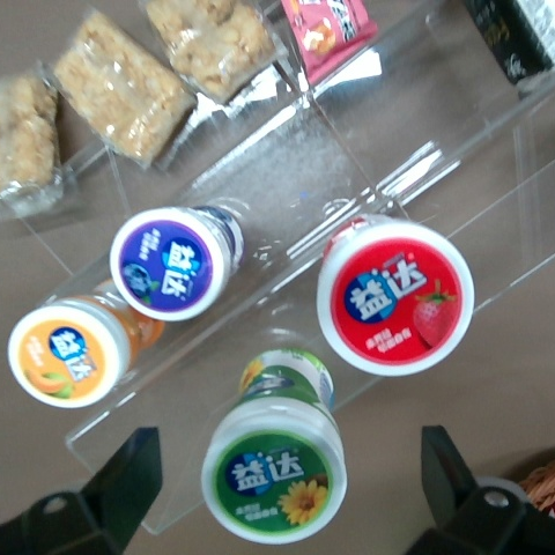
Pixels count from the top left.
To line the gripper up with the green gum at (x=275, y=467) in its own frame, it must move 1.8 centimeters down.
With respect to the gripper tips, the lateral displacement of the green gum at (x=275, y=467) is 0.8 centimeters left.
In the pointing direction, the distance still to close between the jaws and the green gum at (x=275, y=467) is 0.8 centimeters.
